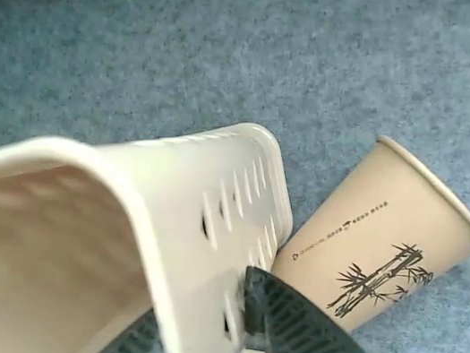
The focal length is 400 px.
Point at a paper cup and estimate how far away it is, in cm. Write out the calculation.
Position in the image: (392, 228)
Endpoints: (326, 199), (423, 284)
Size in the image = √((423 − 326)² + (284 − 199)²) = 129 px
Actual size ≈ 6.2 cm
Distance from the camera = focal length × actual size ÷ size in the image = 400 × 6.2 ÷ 129 = 19.2 cm
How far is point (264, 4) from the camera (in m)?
0.242
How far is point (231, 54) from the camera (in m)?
0.245
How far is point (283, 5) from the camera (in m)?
0.241
